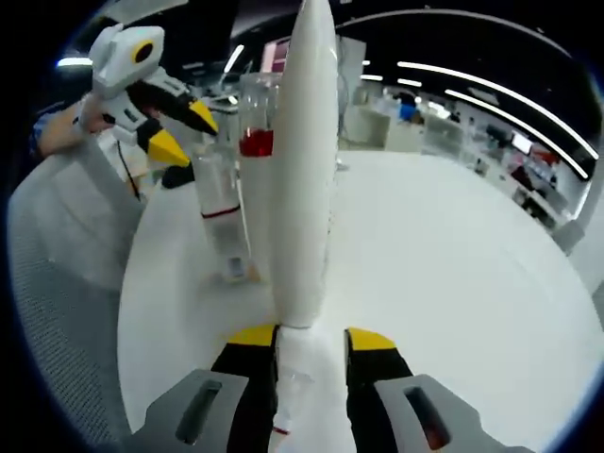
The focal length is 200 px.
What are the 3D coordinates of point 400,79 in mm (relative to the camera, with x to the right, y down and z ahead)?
(1962, -3543, 3192)

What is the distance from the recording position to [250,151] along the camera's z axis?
101 millimetres

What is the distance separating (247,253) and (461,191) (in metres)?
0.571

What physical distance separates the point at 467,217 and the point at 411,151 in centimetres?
234.1

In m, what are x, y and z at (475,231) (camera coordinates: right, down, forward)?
(0.309, -0.008, 0.294)

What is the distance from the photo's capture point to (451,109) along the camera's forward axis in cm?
300.5

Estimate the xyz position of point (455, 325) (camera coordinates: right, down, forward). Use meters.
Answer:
(0.146, 0.092, 0.154)

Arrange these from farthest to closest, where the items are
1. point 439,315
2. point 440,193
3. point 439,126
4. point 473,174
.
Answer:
point 439,126, point 473,174, point 440,193, point 439,315

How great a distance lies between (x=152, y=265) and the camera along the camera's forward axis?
0.173 m

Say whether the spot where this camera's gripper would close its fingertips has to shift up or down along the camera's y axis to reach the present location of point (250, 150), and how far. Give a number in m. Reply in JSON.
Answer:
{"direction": "up", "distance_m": 0.103}

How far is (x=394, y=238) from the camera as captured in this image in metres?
0.250

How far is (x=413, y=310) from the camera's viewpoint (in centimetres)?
16.9

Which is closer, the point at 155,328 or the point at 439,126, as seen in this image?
the point at 155,328

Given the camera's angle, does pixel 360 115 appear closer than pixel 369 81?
Yes

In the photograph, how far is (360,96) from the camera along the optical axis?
3.063 meters

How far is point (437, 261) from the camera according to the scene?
0.223m

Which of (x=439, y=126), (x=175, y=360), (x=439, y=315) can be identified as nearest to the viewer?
(x=175, y=360)

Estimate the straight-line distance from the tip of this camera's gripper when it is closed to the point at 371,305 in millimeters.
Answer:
61

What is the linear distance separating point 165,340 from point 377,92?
469.2cm

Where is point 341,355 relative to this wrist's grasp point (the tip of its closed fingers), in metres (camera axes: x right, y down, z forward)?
(0.010, 0.037, 0.006)

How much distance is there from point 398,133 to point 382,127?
630 millimetres

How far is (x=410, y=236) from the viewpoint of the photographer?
25.7 cm

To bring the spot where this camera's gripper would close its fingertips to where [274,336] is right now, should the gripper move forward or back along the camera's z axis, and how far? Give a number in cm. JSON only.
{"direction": "back", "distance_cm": 3.8}

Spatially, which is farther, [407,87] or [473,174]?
[407,87]

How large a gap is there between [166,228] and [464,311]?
388mm

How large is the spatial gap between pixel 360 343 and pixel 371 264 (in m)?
0.131

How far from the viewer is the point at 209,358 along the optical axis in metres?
0.118
